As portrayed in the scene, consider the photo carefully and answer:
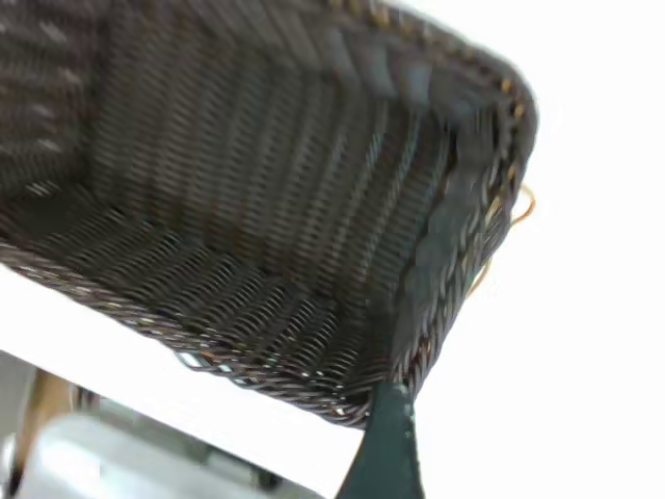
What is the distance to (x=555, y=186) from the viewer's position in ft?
1.396

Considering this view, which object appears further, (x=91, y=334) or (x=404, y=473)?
(x=91, y=334)

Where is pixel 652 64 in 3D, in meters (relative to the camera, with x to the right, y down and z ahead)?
(0.204, -0.119, 0.400)

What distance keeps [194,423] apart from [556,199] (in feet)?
1.049

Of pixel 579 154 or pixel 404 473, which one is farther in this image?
pixel 579 154

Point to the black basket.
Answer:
(261,208)

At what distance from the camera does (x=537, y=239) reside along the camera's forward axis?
43.5 centimetres

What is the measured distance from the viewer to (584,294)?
43.7 centimetres

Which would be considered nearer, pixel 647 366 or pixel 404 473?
pixel 404 473

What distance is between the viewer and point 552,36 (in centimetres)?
40.6

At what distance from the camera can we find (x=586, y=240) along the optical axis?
16.90 inches

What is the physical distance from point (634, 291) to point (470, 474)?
6.96 inches

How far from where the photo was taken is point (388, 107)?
0.399 metres

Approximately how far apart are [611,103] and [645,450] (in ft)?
0.796

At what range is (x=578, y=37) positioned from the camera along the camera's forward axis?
15.89 inches

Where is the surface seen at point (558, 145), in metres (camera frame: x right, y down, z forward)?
(0.152, -0.072, 0.419)

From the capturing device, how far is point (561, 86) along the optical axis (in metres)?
0.411

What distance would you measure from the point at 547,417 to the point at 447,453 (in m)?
0.077
